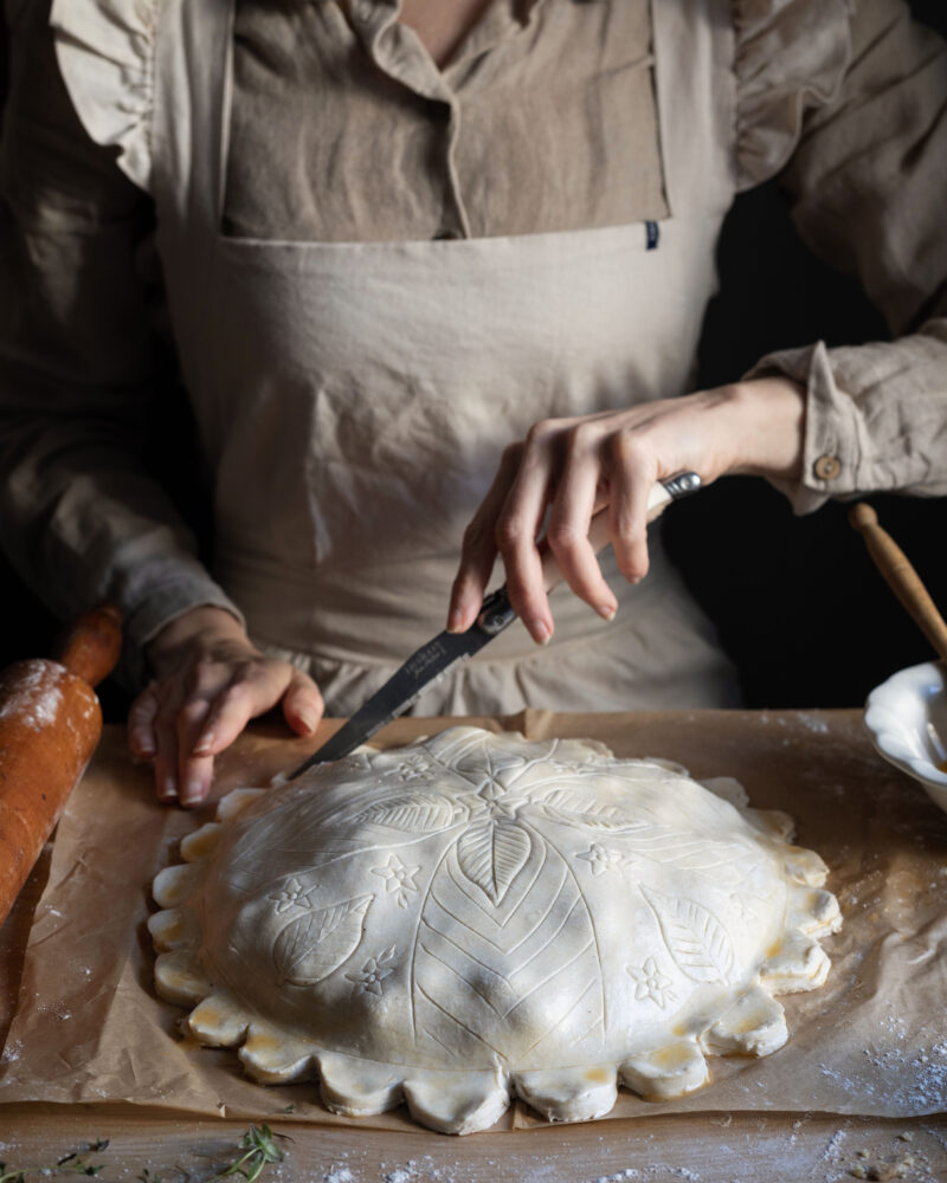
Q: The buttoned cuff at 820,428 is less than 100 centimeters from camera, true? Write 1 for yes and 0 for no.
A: 1
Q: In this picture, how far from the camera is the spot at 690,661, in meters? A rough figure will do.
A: 0.97 meters.
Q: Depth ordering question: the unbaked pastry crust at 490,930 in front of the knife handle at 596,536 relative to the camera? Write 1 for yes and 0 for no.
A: 1
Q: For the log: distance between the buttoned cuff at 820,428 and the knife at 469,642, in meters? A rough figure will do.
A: 0.20 meters.
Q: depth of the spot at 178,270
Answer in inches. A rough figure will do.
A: 36 inches.
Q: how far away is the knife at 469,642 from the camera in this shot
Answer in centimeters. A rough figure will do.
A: 77 centimeters.
